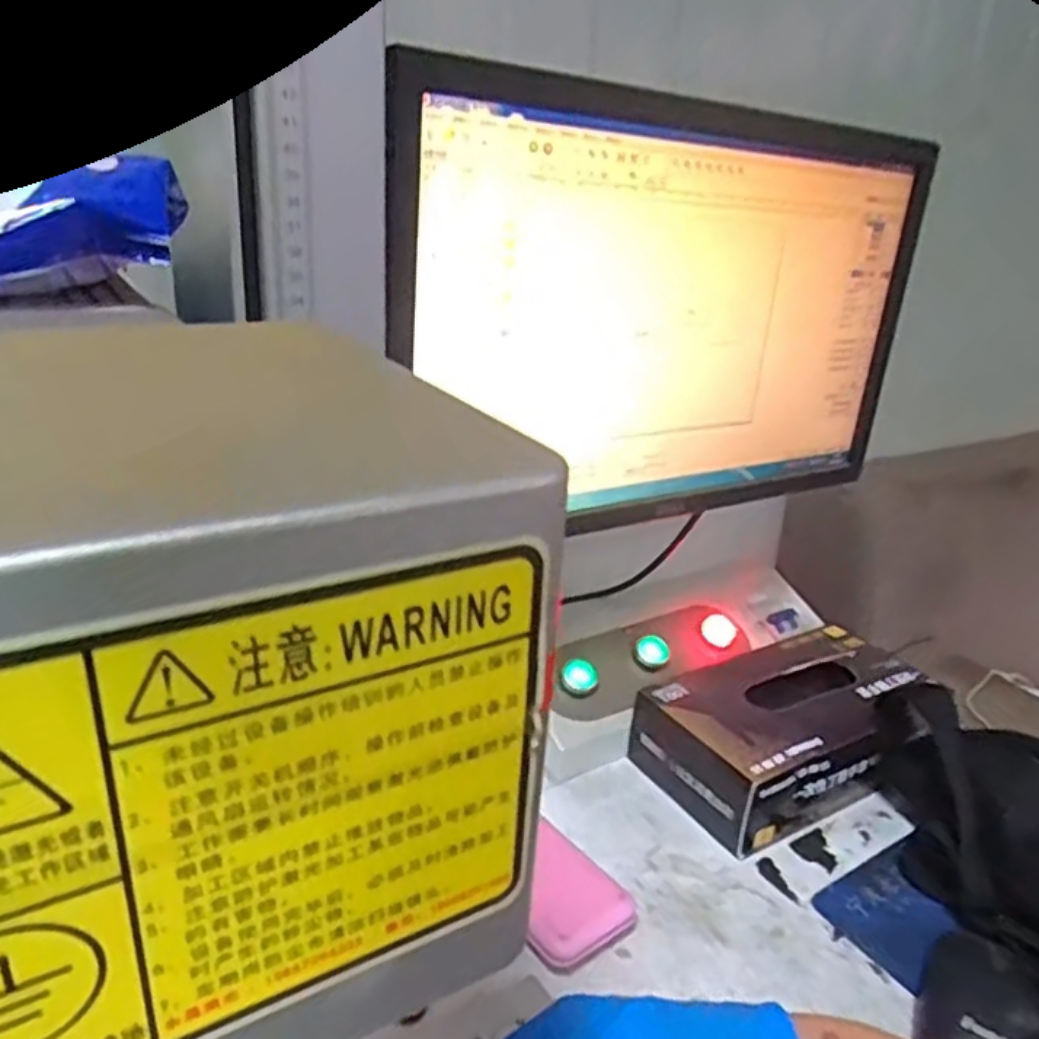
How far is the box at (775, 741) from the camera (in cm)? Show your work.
Edge pixels: (648, 778), (924, 676)
Real size ≈ 22.8 cm
Apparent size = √((924 − 648)² + (778 − 676)²) = 294 px
Focal length ≈ 830 px
Depth = focal length × real size / apparent size = 830 × 22.8 / 294 = 64.4 cm
